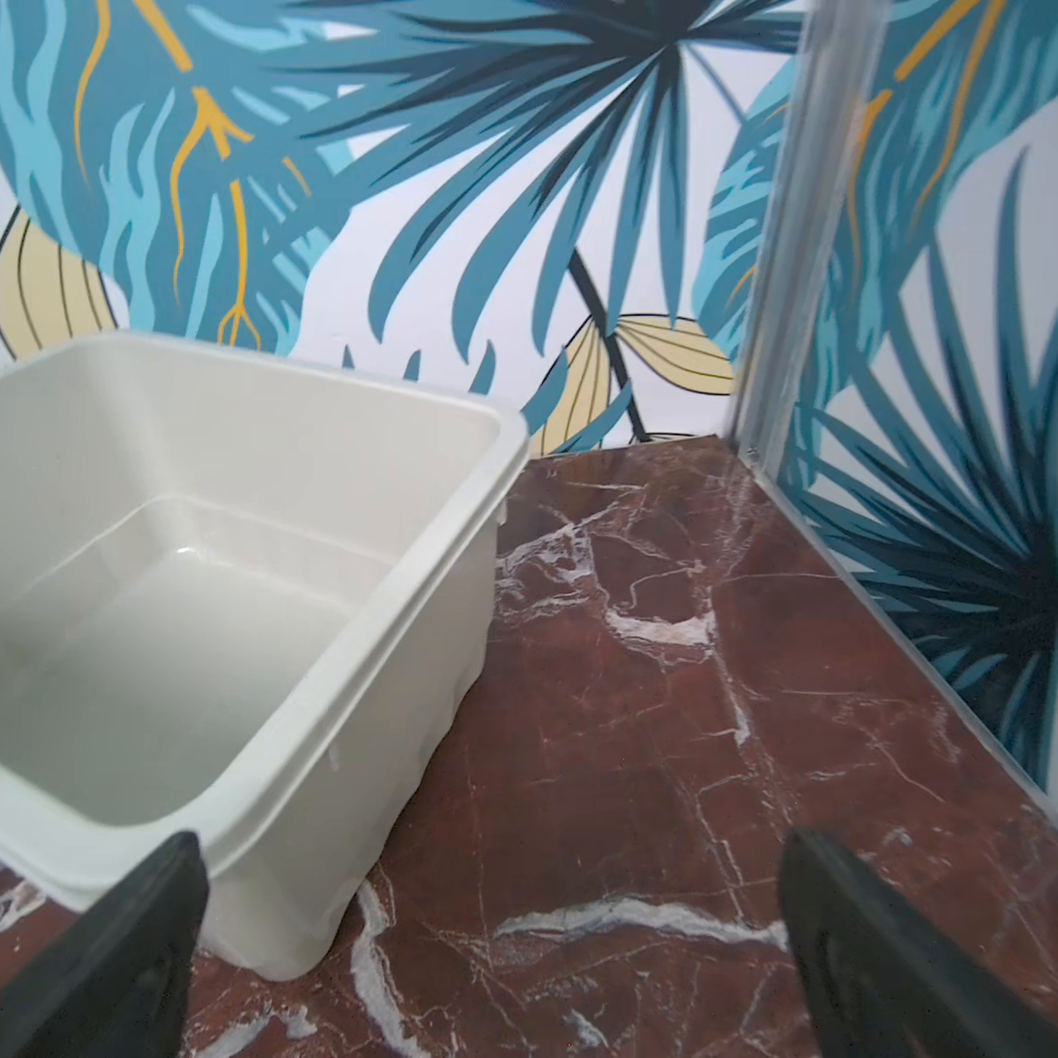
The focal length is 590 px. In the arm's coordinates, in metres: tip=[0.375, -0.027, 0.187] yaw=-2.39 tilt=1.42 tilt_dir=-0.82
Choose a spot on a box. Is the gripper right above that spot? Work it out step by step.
Box: pixel (362, 761)
Spot straight below the gripper: below the picture
Offset right in the picture ≈ -0.052 m
Offset up in the picture ≈ 0.076 m
Picture right, in the arm's axes = (cos(yaw), sin(yaw)) = (cos(-2.39), sin(-2.39)) = (-0.731, -0.683)
Picture up, in the arm's axes = (-sin(yaw), cos(yaw)) = (0.683, -0.731)
Move = offset right × picture right + offset up × picture up = -0.052 × (-0.731, -0.683) + 0.076 × (0.683, -0.731) = (0.090, -0.020) m
Goal = tip + move = (0.375, -0.027) + (0.090, -0.020) = (0.465, -0.047) m
Distance to move = √(0.090² + (-0.020)²) = 0.092 m
Lined up (within 0.02 m)? 0.092 ≥ 0.02, so no
